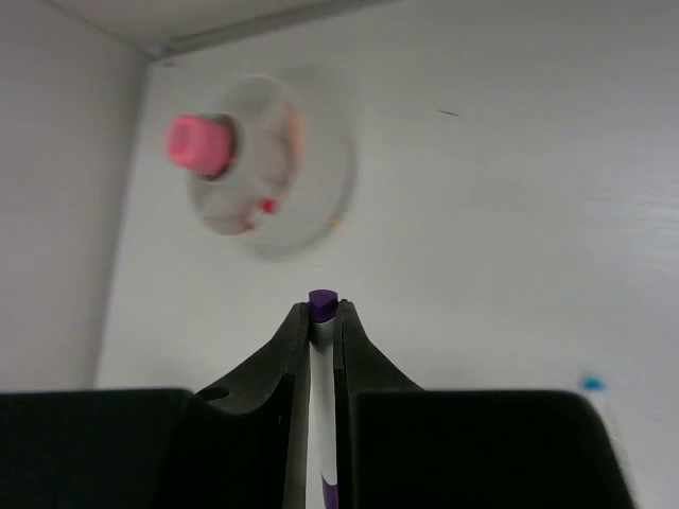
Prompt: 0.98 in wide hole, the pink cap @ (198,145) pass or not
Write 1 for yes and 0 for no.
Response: 0

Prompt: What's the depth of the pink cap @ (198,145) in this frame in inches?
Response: ~12.9 in

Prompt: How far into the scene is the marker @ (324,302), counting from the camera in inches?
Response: ~5.2 in

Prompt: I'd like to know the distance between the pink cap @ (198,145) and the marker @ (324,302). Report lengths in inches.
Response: ~9.7 in

